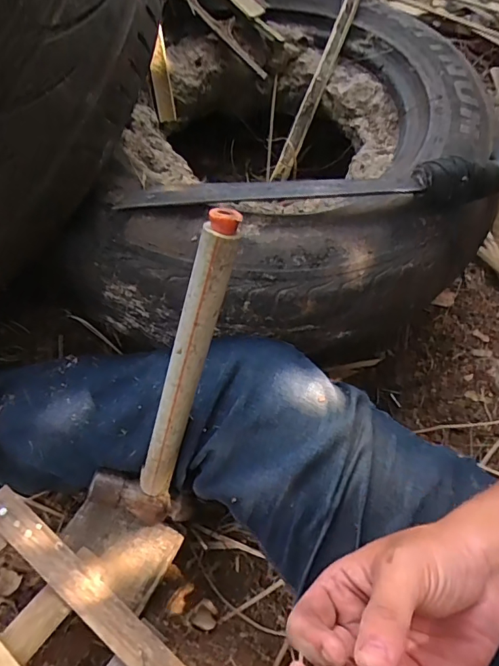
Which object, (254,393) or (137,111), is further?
(137,111)

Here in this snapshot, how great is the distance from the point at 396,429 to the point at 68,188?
353mm

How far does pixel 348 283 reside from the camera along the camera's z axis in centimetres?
42.4

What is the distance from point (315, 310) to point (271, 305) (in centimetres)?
4.1

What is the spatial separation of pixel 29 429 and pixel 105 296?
0.145 meters

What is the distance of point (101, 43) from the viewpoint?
36.8 centimetres

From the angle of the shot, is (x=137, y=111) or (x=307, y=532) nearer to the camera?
(x=307, y=532)

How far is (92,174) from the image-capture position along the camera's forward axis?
40.7 centimetres

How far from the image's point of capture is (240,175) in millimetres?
737

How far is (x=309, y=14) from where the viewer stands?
2.286ft

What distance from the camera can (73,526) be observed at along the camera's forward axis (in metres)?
0.432

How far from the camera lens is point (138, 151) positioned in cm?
55.0

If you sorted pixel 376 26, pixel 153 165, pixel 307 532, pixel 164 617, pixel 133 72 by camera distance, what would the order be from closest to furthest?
pixel 307 532
pixel 133 72
pixel 164 617
pixel 153 165
pixel 376 26

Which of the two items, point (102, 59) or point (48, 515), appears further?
point (48, 515)

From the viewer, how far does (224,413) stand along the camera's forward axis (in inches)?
15.24

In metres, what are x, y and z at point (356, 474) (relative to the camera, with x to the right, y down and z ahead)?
(0.084, 0.111, 0.369)

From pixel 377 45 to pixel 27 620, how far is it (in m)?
0.779

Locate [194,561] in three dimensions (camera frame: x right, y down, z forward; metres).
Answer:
(-0.056, 0.235, 0.482)

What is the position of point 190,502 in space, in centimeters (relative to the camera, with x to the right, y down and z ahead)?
(-5.4, 15.6, 43.2)

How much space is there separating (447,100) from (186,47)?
0.356 meters

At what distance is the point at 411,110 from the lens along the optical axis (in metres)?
0.565

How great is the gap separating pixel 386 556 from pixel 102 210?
37.1cm

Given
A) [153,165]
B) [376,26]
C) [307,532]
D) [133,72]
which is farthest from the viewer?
[376,26]
